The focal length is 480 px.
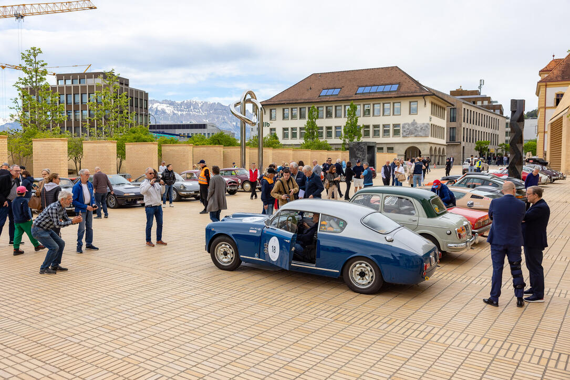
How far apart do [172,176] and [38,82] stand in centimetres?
2475

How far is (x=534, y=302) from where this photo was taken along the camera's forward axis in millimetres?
7363

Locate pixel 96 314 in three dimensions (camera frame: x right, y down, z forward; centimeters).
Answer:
(-261, 173, 663)

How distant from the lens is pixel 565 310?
22.9 feet

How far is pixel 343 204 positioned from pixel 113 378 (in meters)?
4.82

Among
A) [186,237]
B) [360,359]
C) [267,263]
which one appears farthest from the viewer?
[186,237]

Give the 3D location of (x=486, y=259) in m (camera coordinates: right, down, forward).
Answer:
(4.48, 1.54, 10.67)

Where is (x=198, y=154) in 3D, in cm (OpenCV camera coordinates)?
(-688, -286, 3803)

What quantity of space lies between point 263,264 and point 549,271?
562 cm

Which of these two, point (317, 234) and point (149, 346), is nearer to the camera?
point (149, 346)

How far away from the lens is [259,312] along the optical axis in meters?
6.79

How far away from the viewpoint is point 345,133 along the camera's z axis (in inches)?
2817

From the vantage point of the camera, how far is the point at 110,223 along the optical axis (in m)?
15.5

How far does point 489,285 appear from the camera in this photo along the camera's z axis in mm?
8383

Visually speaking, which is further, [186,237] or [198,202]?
[198,202]

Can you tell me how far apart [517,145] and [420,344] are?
19894 mm

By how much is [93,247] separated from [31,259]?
1332 mm

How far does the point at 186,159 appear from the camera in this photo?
3534 cm

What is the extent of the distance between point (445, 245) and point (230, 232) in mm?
4326

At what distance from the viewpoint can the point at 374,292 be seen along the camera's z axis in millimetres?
7586

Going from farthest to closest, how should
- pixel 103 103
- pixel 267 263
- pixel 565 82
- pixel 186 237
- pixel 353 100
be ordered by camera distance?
pixel 353 100, pixel 565 82, pixel 103 103, pixel 186 237, pixel 267 263

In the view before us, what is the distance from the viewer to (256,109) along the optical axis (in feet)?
114

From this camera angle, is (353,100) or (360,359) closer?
(360,359)
